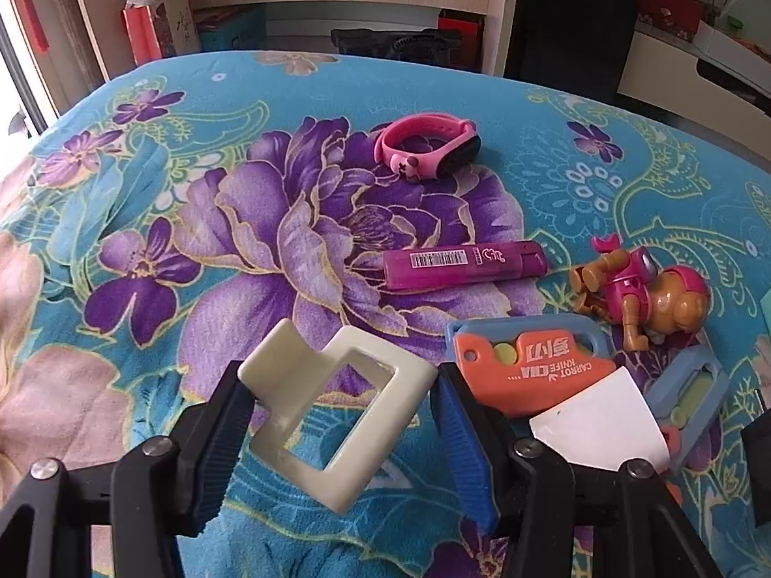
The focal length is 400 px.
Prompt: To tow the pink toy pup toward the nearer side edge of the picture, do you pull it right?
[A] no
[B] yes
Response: B

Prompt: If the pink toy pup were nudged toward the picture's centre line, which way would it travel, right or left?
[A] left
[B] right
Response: A

